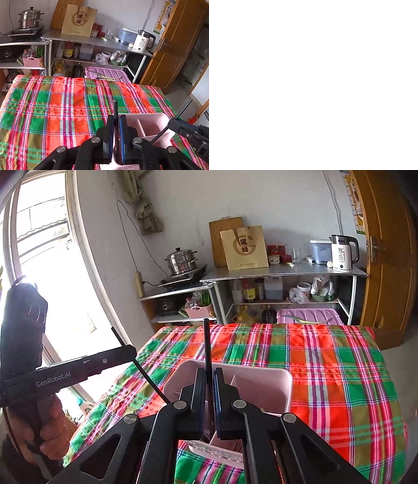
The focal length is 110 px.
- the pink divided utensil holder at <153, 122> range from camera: 244 millimetres
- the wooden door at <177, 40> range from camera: 1146 millimetres
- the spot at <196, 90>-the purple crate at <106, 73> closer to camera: The purple crate at <106, 73>
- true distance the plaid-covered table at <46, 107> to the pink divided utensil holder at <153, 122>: 324 millimetres
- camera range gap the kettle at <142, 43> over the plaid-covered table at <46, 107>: 742 millimetres
